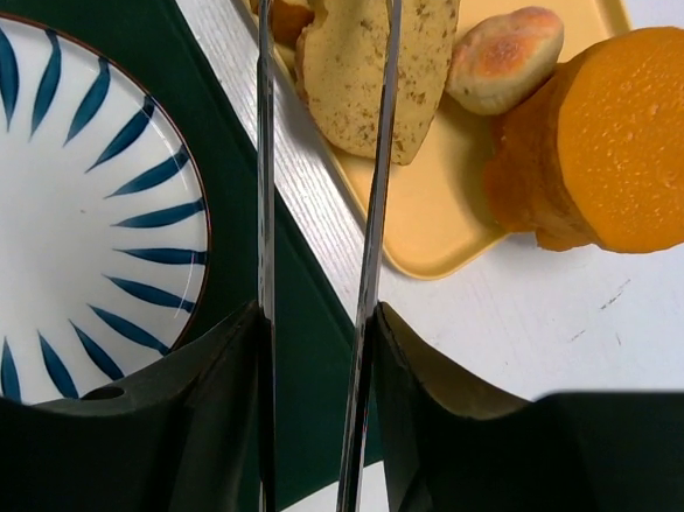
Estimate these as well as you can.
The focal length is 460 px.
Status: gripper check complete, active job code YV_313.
> Depth to the orange cylinder at pixel <616, 148>, please. Give it in millimetres. Just the number.
219
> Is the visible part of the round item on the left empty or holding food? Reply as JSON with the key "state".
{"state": "empty"}
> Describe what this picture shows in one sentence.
A gripper with two thin metal fingers is held above a white plate with blue strokes on a dark green surface, beside a yellow tray holding bread-like pieces and a thick orange cylindrical item.
> Checking: how far is the blue-striped white plate at pixel <69, 207> from pixel <619, 174> (millimetres)? Just the number.
273
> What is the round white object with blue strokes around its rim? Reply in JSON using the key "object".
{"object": "plate"}
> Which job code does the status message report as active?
The active job code is YV_313.
